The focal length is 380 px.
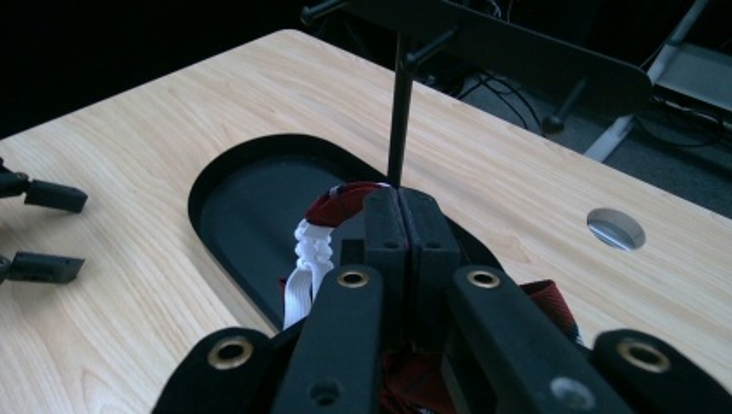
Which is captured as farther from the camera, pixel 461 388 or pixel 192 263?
pixel 192 263

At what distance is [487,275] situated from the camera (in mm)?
75

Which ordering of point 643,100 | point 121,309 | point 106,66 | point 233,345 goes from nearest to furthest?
1. point 233,345
2. point 643,100
3. point 121,309
4. point 106,66

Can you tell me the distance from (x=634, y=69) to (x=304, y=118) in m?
0.35

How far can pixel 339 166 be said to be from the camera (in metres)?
0.38

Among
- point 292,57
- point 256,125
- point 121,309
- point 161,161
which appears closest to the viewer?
point 121,309

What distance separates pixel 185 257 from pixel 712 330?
412 mm

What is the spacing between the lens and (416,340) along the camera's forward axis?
83 millimetres

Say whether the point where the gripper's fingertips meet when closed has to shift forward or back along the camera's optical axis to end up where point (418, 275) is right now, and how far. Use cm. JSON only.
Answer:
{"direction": "back", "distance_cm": 3.2}

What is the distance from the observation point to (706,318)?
28.3cm

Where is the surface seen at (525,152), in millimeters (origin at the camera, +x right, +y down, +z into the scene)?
(177, -60, 414)

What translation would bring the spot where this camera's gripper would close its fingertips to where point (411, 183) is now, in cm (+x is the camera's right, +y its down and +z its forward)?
(3.8, -3.0, 26.6)

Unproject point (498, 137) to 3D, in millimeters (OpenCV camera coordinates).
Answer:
(153, -80, 432)

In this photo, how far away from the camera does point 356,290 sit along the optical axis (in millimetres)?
69

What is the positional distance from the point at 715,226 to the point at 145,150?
1.875 ft

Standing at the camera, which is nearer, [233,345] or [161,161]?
[233,345]

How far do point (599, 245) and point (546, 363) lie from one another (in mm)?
331

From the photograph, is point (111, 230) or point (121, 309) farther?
point (111, 230)

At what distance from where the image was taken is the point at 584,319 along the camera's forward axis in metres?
0.28

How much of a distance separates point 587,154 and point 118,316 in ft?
5.00

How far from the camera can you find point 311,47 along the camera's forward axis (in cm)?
57.5

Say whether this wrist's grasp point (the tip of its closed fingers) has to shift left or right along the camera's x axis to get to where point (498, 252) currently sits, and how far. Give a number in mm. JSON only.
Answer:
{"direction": "right", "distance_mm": 105}

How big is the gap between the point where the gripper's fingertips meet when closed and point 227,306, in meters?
0.22

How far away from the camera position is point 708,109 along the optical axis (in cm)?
155.8

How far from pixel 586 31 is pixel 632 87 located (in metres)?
1.39

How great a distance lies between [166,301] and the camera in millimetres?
286

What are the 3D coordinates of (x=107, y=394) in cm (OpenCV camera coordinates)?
(-16.6, 12.1, 24.0)
